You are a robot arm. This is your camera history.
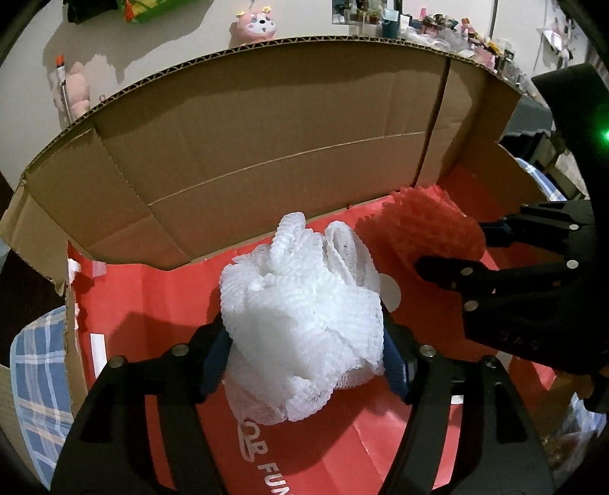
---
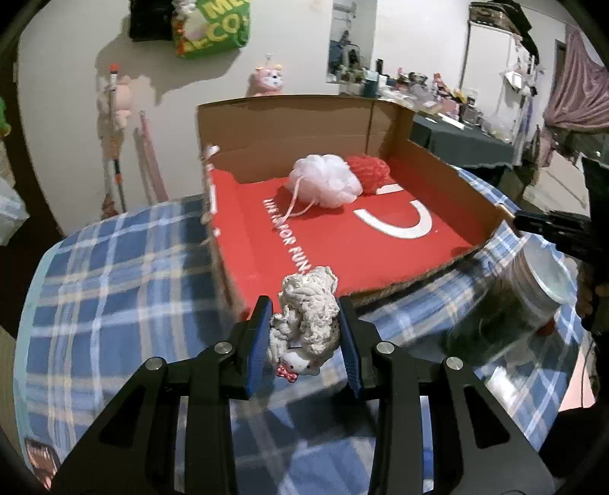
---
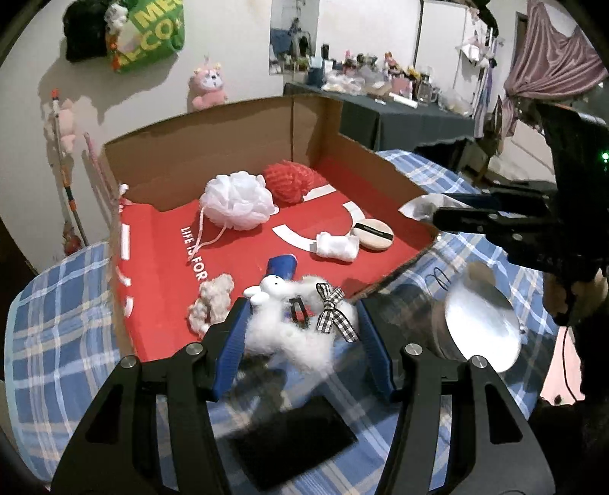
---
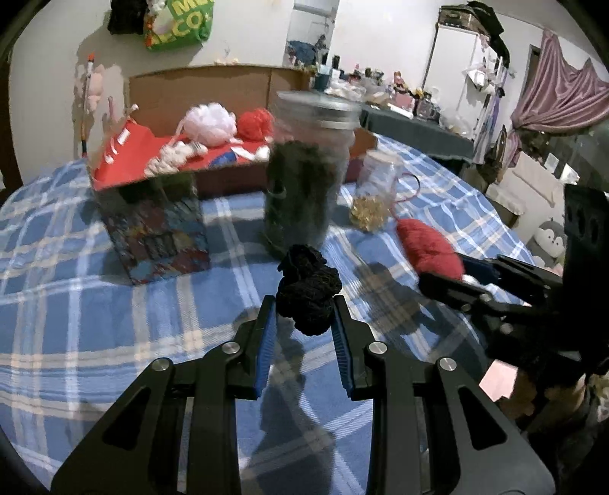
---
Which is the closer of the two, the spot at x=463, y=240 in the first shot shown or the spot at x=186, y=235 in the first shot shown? The spot at x=463, y=240 in the first shot shown
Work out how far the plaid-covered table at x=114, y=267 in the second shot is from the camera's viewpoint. 224 millimetres
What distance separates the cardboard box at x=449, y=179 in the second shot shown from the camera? 320 millimetres
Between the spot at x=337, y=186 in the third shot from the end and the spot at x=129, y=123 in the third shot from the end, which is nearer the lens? The spot at x=337, y=186 in the third shot from the end
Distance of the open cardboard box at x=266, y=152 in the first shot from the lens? 129 millimetres
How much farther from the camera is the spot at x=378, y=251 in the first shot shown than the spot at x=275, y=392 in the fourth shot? 60 millimetres
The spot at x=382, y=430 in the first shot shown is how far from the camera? 106 millimetres
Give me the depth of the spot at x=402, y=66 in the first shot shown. 103 millimetres
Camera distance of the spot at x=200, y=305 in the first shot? 157 millimetres
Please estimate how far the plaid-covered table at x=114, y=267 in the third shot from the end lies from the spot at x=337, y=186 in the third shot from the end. 299 millimetres
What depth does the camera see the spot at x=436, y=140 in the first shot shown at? 167 millimetres
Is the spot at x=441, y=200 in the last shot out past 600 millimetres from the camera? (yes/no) No
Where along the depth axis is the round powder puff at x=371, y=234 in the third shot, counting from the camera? 292 millimetres
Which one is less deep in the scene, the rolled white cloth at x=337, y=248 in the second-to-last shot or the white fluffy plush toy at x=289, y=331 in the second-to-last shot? The white fluffy plush toy
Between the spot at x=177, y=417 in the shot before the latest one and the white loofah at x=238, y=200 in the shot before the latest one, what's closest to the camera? The spot at x=177, y=417 in the shot before the latest one
